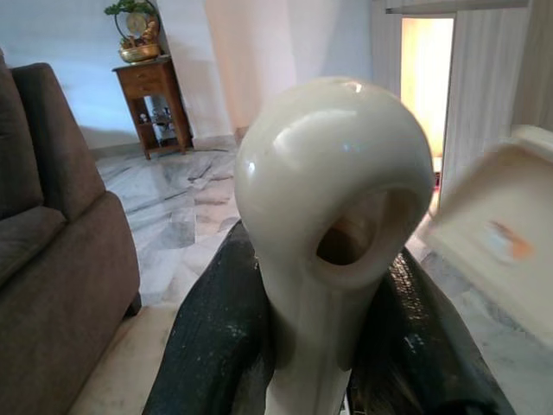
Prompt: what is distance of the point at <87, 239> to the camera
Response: 89.3cm

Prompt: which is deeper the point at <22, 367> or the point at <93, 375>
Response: the point at <93, 375>

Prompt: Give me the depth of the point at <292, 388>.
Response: 7.9cm

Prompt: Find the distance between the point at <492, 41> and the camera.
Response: 87.7cm

